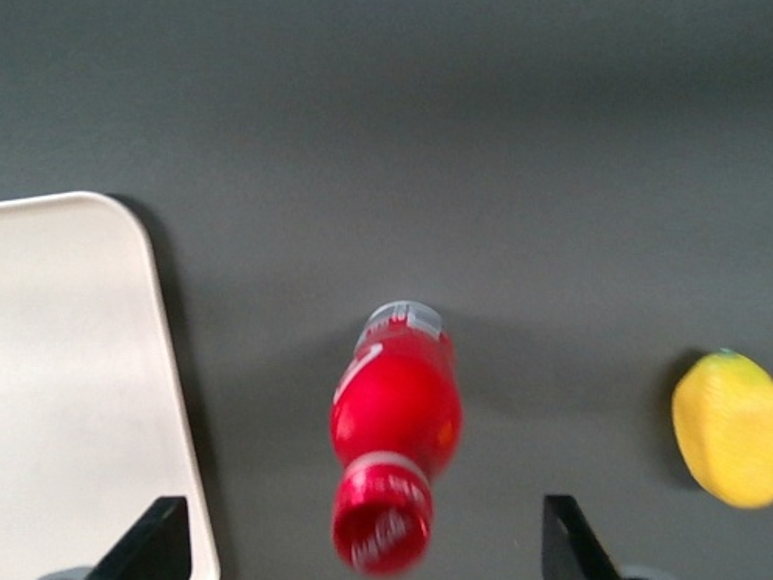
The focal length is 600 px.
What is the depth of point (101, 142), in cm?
32.0
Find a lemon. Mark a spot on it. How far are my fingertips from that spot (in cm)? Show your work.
Where the fingertips would meet: at (359, 507), depth: about 15.5 cm
Lemon: at (734, 431), depth: about 29.1 cm
Ahead = object depth - fingertip depth = 29.1 - 15.5 = 13.6 cm
Right of the fingertips: about 17.5 cm
Down from the fingertips: about 1.1 cm
Total distance = sqrt(ahead^2 + right^2 + down^2) = sqrt(13.6^2 + 17.5^2 + 1.1^2) = 22.2 cm
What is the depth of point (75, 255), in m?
0.33
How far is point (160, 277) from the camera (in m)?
0.33
